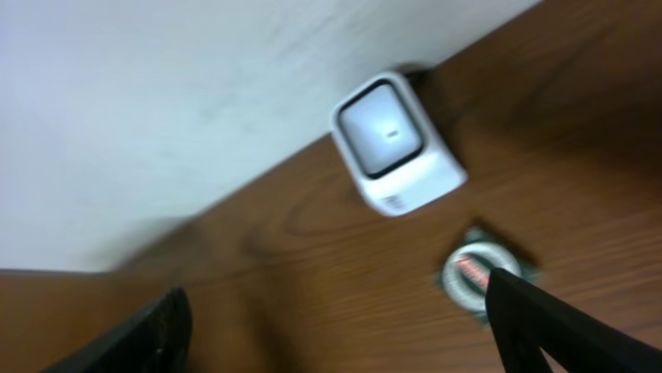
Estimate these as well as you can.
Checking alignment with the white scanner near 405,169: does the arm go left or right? Right
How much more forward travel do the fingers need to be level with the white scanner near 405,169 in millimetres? 214 millimeters
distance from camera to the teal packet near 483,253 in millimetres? 310 millimeters
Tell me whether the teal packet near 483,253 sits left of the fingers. No
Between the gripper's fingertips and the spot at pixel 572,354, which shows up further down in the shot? The spot at pixel 572,354
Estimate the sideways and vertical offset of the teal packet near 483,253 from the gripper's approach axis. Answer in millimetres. Right: 143 millimeters, down: 115 millimeters
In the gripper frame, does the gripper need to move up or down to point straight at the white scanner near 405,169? Down
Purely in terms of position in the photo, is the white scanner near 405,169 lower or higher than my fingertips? Higher
